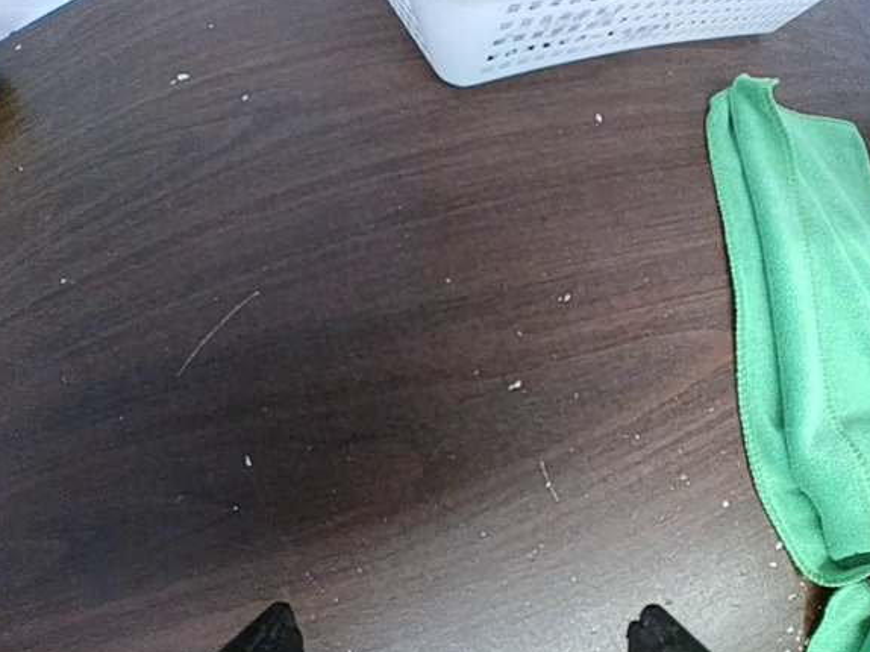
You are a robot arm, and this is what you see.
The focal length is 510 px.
Should the gripper move down or up in the image if it needs to back off from the basket seen at column 475, row 37? Answer in JSON.
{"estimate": "down"}

I'm trying to figure out the layout here. Is the basket seen at column 475, row 37 on the left or the right of the green towel seen at column 835, row 417 in the photo? Answer in JSON.
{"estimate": "left"}

Which direction on screen, down or up, brings the green towel seen at column 835, row 417 to the basket seen at column 475, row 37? Answer in JSON.
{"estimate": "up"}

